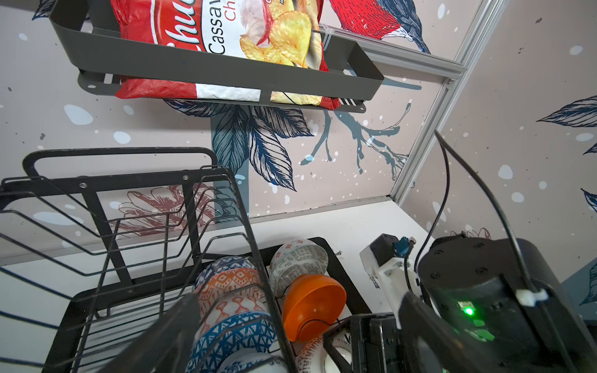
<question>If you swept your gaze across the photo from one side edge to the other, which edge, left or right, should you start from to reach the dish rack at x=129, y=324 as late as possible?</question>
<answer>Right</answer>
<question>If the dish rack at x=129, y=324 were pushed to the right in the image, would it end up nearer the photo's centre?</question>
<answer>Yes</answer>
